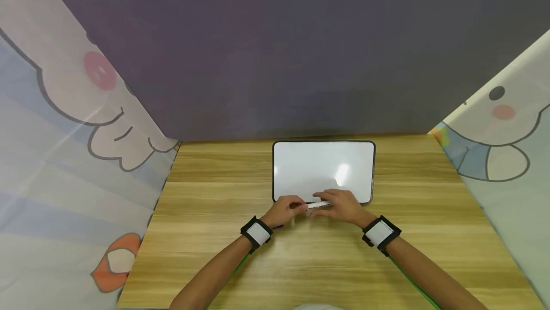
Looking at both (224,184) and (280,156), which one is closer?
(280,156)

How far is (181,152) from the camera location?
0.72 meters

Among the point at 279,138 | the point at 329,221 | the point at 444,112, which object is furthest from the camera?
the point at 444,112

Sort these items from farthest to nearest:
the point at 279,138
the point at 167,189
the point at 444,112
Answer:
1. the point at 444,112
2. the point at 279,138
3. the point at 167,189

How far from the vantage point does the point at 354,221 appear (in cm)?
45.9

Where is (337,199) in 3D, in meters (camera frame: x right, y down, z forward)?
(0.151, 0.121, 0.480)

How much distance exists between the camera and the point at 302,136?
778 millimetres

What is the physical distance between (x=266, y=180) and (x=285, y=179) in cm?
10.5

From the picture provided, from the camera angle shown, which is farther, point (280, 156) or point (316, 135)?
point (316, 135)

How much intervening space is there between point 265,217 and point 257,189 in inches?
6.54

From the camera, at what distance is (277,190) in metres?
0.58

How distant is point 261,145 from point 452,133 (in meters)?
0.68

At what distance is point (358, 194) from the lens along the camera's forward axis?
572mm

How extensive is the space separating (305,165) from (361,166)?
0.16 m

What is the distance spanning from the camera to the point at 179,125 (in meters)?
0.66

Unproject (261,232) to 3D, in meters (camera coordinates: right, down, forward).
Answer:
(-0.034, 0.194, 0.439)

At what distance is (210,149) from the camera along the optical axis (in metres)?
0.73

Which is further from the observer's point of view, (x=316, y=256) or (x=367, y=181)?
(x=367, y=181)

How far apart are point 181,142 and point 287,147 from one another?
17.64 inches

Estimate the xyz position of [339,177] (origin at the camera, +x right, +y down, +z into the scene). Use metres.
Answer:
(0.182, 0.071, 0.563)

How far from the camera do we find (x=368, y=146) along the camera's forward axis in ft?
1.82

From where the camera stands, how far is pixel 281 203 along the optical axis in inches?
19.34

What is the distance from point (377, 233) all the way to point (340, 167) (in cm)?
20.7
